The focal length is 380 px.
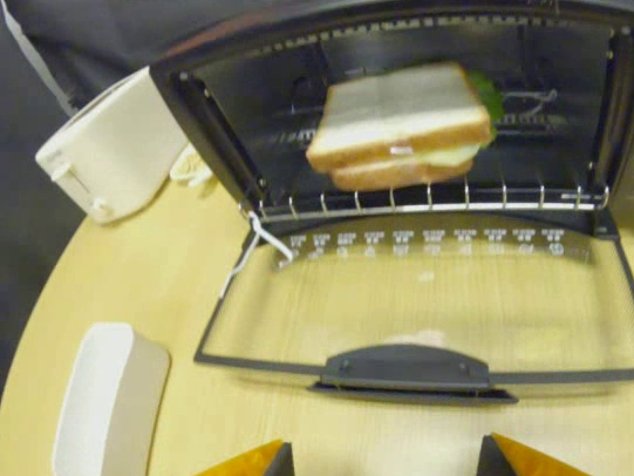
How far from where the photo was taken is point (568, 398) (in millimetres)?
157

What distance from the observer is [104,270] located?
40.8cm

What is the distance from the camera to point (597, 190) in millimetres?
198

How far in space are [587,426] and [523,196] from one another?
0.171 m

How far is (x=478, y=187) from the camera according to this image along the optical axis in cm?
23.7

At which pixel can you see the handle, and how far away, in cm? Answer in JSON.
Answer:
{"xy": [408, 369], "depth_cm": 16.7}

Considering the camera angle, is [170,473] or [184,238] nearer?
[170,473]

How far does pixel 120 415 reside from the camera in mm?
203

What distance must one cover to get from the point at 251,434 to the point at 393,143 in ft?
0.730

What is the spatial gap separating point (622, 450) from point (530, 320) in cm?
11.2

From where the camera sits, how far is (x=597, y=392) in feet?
0.499

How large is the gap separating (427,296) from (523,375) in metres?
0.103

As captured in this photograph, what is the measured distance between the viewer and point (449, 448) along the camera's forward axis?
0.538 feet

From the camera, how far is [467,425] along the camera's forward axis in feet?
0.561

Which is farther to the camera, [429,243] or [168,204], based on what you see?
[168,204]

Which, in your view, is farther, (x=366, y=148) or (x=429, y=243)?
(x=429, y=243)

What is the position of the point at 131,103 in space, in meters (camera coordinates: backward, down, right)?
(-0.400, -0.200, -0.237)

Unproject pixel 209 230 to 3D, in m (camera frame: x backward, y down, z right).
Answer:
(-0.387, -0.012, -0.114)
